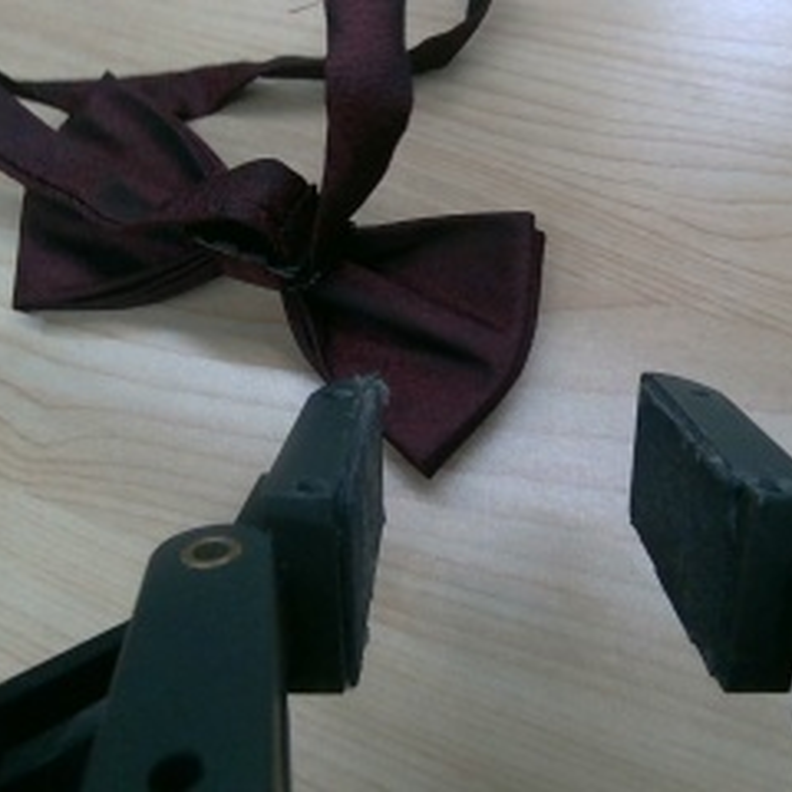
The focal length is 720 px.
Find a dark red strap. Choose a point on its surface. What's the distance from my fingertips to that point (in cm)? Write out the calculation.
Where the fingertips would meet: at (510, 450), depth ≈ 11.2 cm
Dark red strap: at (150, 222), depth ≈ 13.3 cm
Ahead = object depth - fingertip depth = 13.3 - 11.2 = 2.1 cm
Right of the fingertips ≈ -6.5 cm
Down from the fingertips ≈ -4.1 cm
Distance = √(ahead² + right² + down²) = √(2.1² + (-6.5)² + (-4.1)²) = 8.0 cm
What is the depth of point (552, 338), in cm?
15.9
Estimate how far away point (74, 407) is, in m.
0.16
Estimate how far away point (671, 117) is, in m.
0.18
